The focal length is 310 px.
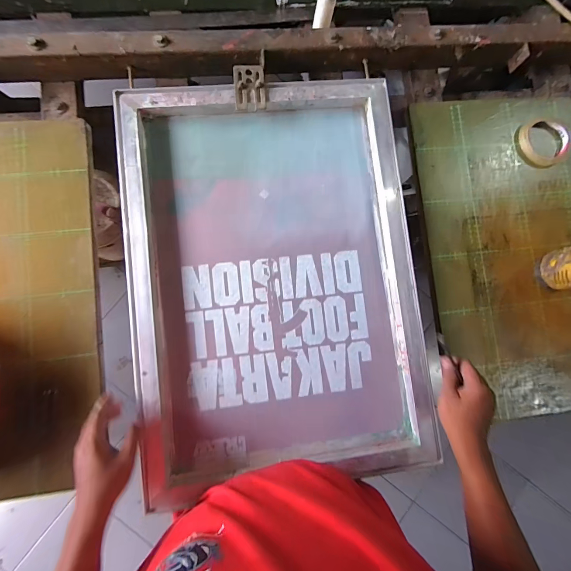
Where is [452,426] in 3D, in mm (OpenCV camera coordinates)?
(232, 195, 432)

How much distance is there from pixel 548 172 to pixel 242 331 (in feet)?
2.154

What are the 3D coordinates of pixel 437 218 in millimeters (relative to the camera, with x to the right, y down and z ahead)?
(277, -123, 569)

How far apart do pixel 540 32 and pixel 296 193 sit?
56.3cm

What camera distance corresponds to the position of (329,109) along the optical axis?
57.8 centimetres

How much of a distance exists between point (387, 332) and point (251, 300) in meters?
0.243

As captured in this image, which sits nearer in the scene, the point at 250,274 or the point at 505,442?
the point at 250,274

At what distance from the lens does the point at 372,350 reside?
0.540 meters

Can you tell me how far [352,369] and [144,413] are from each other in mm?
335

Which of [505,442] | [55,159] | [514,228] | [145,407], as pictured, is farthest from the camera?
[505,442]

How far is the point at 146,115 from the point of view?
0.539 metres

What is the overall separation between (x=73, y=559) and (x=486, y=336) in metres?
0.673

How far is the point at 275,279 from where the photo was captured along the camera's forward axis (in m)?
0.535

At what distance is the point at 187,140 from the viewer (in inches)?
20.44

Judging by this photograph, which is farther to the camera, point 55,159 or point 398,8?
point 398,8

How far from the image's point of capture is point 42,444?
0.471 m

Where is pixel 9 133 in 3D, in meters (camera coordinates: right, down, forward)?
(-0.454, -0.249, 0.513)

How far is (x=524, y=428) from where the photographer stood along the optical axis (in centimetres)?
153.4

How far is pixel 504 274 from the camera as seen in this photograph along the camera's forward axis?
571 mm

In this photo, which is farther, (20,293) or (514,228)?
(514,228)

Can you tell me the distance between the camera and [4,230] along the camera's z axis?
500mm

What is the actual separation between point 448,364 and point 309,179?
0.377 metres

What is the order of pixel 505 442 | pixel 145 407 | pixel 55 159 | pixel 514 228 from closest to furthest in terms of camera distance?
pixel 145 407, pixel 55 159, pixel 514 228, pixel 505 442
